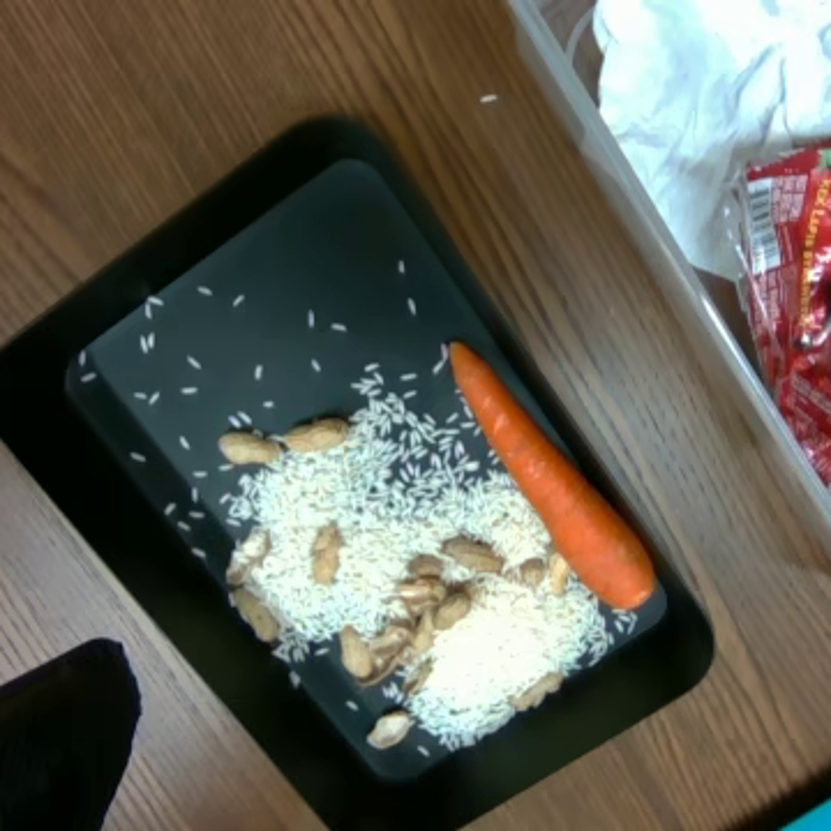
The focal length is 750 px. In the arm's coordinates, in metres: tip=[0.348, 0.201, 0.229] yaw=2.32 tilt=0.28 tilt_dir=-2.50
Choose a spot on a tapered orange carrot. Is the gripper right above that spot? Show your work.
Tapered orange carrot: at (548, 481)
Going straight down, the gripper lands at: (477, 403)
Offset right in the picture ≈ 0.030 m
Offset up in the picture ≈ -0.032 m
Picture right, in the arm's axes = (cos(yaw), sin(yaw)) = (cos(2.32), sin(2.32)) = (-0.681, 0.732)
Picture up, in the arm's axes = (-sin(yaw), cos(yaw)) = (-0.732, -0.681)
Move = offset right · picture right + offset up · picture up = 0.030 · (-0.681, 0.732) + (-0.032) · (-0.732, -0.681) = (0.003, 0.044) m
New position = tip + move = (0.348, 0.201) + (0.003, 0.044) = (0.351, 0.245) m
Distance to move = √(0.003² + 0.044²) = 0.044 m
Lined up (within 0.02 m)? 0.044 ≥ 0.02, so no
